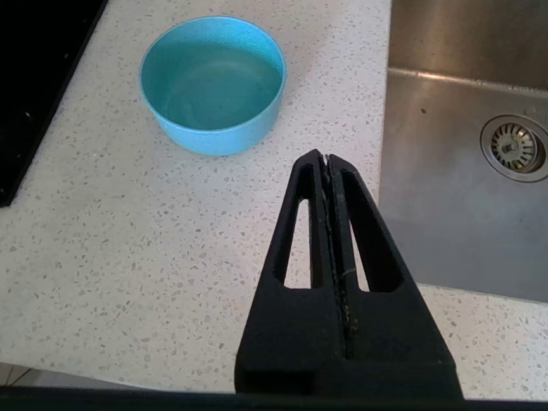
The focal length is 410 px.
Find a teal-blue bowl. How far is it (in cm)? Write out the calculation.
Location: (211, 84)
Edges: (196, 152), (225, 15)
Size in pixels = √((225 − 196)² + (152 − 15)²) = 140 px
Physical size ≈ 12.1 cm
Depth = focal length × physical size / size in pixels = 410 × 12.1 / 140 = 35.4 cm
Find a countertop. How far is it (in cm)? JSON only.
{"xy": [70, 259], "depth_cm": 32.3}
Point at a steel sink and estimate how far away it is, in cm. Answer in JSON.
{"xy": [519, 145], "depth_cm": 53.6}
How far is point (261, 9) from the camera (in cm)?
43.9
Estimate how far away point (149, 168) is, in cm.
35.7
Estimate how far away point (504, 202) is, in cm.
49.6
